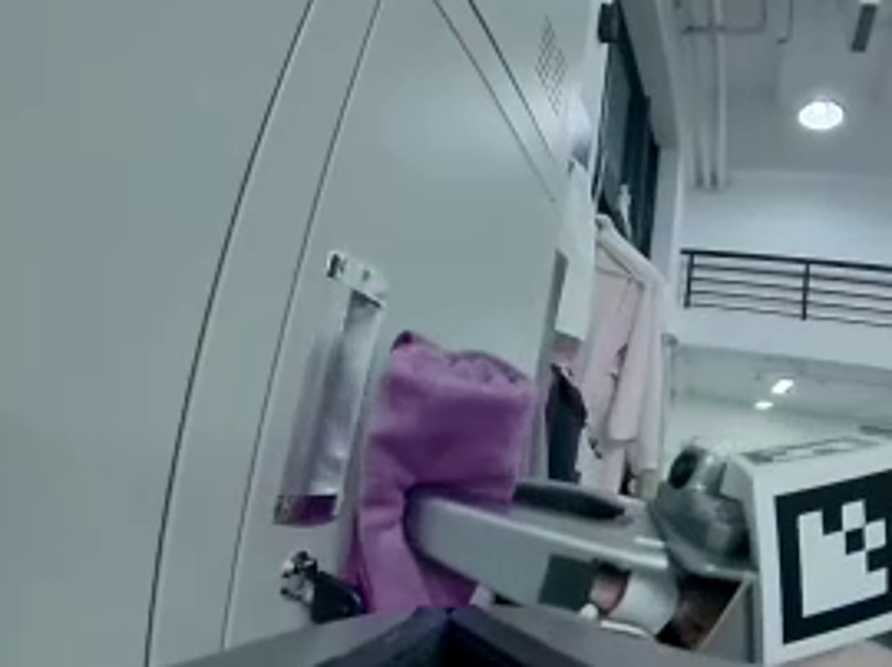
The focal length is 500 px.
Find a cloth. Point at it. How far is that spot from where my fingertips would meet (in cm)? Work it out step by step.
Where the fingertips would meet: pixel (480, 601), depth: about 11.0 cm
Cloth: pixel (447, 430), depth: about 18.5 cm
Ahead = object depth - fingertip depth = 18.5 - 11.0 = 7.5 cm
Right of the fingertips: about -0.7 cm
Down from the fingertips: about -3.1 cm
Total distance = sqrt(ahead^2 + right^2 + down^2) = sqrt(7.5^2 + (-0.7)^2 + (-3.1)^2) = 8.1 cm
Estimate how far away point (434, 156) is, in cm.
24.4
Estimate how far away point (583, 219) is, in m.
1.185
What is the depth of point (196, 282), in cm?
13.8
